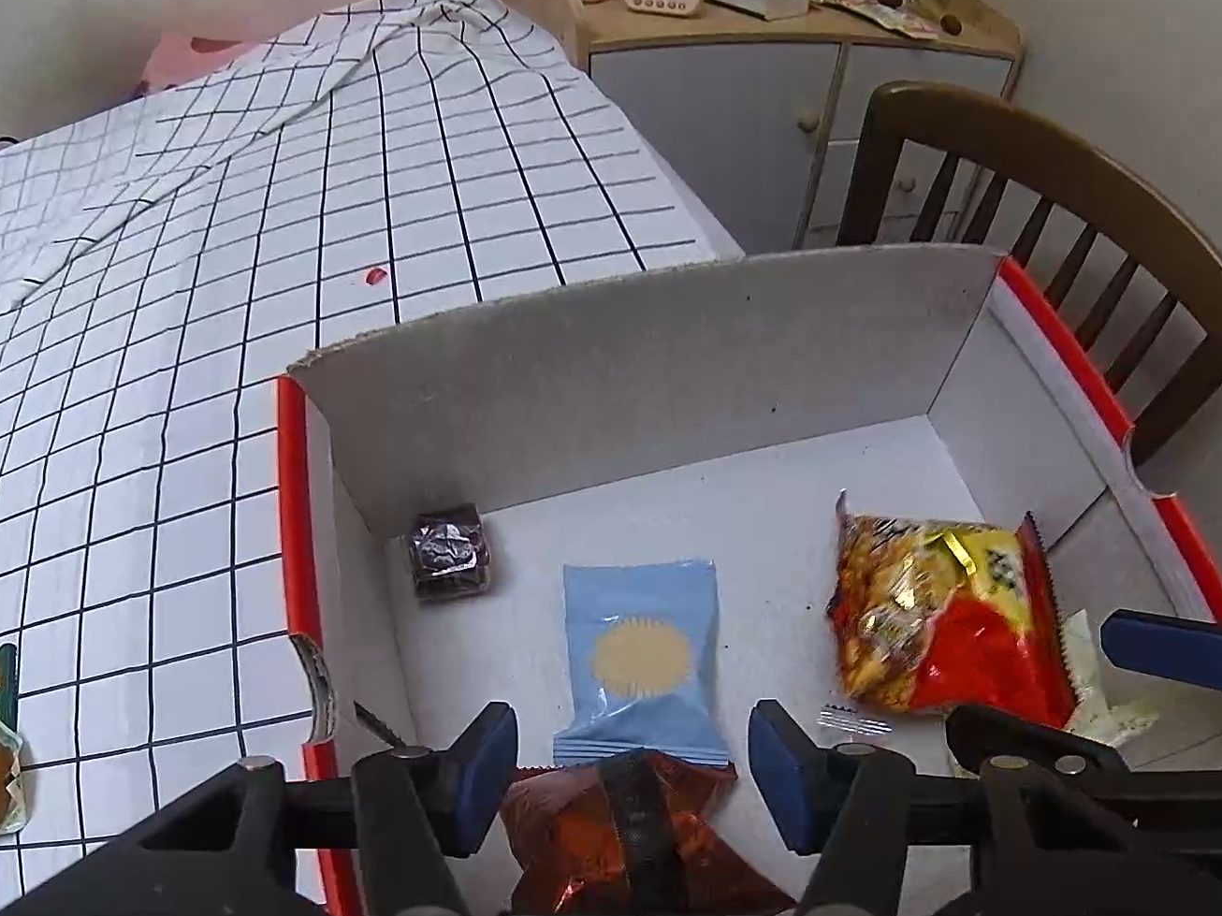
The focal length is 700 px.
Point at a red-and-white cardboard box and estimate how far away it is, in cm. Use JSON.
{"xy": [675, 414], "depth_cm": 27.6}
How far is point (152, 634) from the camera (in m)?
0.26
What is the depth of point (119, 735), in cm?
23.8
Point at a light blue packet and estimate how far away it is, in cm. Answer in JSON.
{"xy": [632, 702], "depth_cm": 23.2}
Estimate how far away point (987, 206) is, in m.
0.59
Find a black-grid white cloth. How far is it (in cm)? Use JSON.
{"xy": [409, 157], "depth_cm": 44.1}
